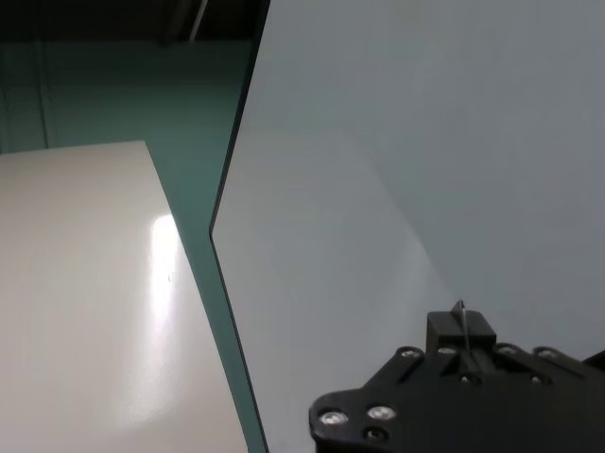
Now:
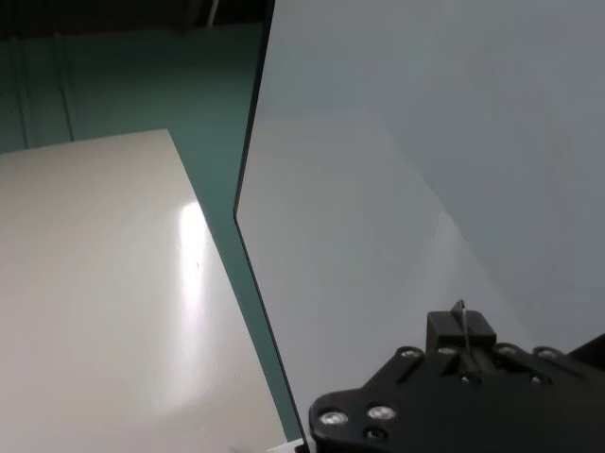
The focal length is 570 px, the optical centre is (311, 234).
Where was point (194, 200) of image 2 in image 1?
[168, 213]
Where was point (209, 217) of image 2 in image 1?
[182, 231]
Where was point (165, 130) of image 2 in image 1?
[143, 142]
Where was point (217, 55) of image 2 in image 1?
[199, 70]
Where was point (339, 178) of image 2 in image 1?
[317, 206]
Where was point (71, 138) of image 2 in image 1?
[46, 145]
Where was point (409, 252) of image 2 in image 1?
[381, 282]
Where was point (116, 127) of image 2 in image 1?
[93, 136]
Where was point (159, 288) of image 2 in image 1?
[128, 300]
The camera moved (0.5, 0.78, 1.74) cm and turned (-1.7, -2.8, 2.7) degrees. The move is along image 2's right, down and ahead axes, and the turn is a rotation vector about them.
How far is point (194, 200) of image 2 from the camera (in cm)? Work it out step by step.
In image 1: (168, 213)
Lens distortion: small
Corrected for the turn = (168, 213) rotated by (1.7, 2.8, -2.7) degrees = (196, 202)
Shift in x = 196 - 194 = 2 px, too small to triangulate
Depth ≈ 173.8 cm
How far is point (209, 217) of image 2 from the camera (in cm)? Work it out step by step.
In image 1: (182, 231)
Lens distortion: small
Corrected for the turn = (182, 231) rotated by (1.7, 2.8, -2.7) degrees = (211, 220)
Shift in y = 220 - 217 = 3 px, too small to triangulate
Depth ≈ 191.1 cm
